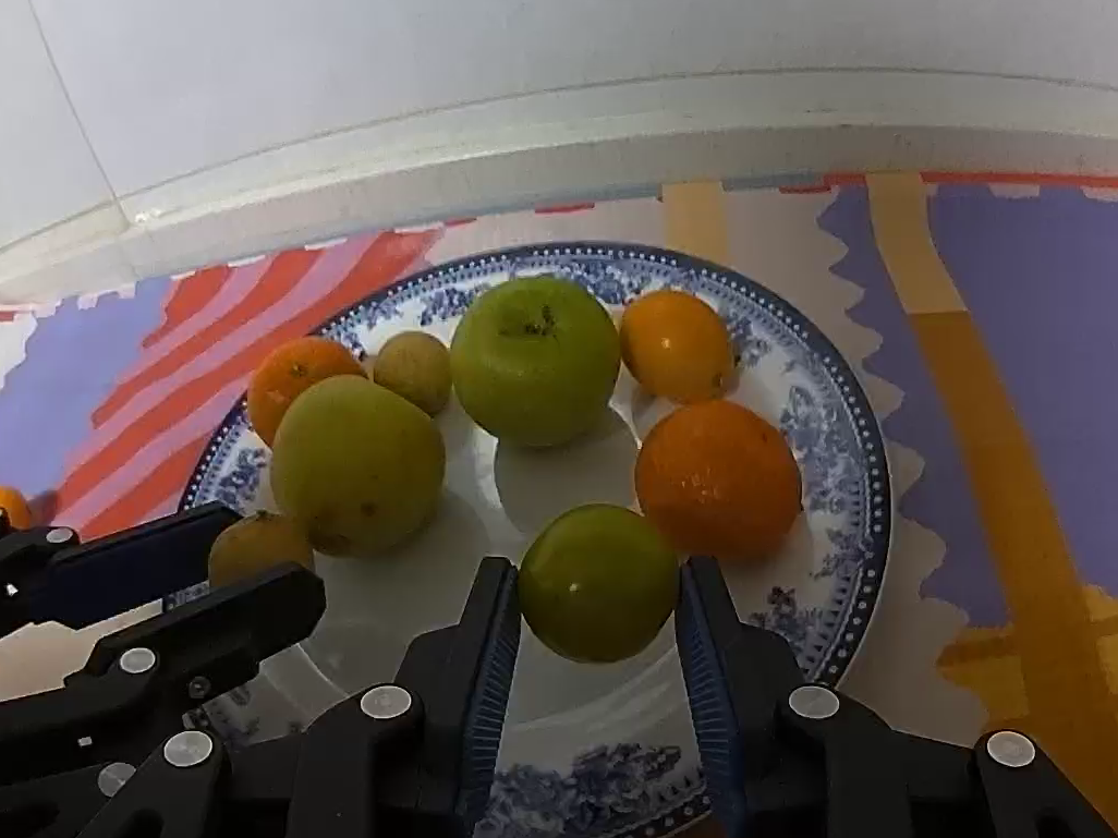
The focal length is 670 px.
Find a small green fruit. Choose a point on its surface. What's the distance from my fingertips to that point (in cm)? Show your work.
Where the fingertips would meet: at (602, 580), depth ≈ 12.9 cm
Small green fruit: at (598, 581), depth ≈ 11.1 cm
Forward = object depth − fingertip depth = 11.1 − 12.9 = -1.8 cm
Right of the fingertips ≈ -0.1 cm
Down from the fingertips ≈ -0.5 cm
Straight-line distance = √(forward² + right² + down²) = √((-1.8)² + (-0.1)² + (-0.5)²) = 1.9 cm
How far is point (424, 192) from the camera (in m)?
0.288
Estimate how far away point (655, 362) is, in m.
0.195
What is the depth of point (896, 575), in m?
0.157
